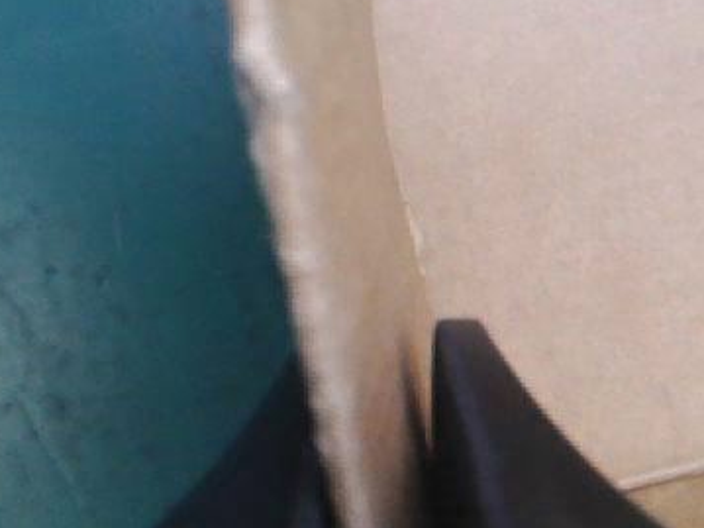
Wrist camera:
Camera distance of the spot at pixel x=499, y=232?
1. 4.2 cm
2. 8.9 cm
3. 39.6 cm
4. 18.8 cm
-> 4
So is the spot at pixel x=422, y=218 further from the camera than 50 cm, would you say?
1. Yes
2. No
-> 2
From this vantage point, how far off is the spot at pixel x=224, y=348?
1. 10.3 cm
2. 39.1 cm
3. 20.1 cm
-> 3
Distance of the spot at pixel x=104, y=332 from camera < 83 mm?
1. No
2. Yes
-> 1
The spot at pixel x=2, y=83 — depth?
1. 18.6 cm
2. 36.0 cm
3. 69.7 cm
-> 1
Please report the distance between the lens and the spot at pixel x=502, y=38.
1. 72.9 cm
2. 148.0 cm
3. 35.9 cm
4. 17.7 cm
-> 4
